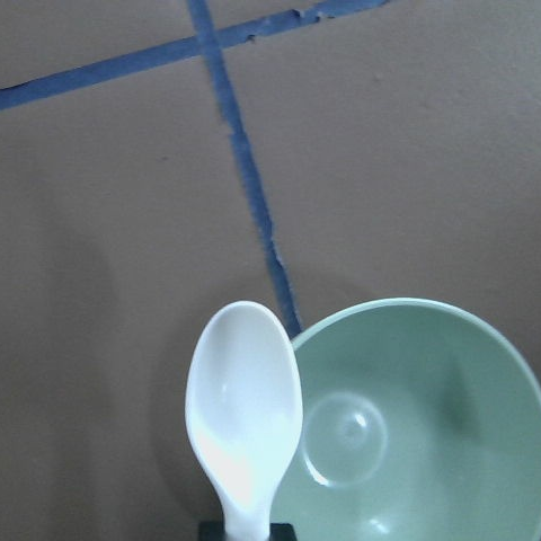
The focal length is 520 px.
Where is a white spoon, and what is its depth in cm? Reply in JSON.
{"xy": [244, 400], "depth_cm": 16.2}
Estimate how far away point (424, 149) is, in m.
0.27
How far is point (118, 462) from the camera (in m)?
0.25
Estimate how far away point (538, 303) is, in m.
0.28
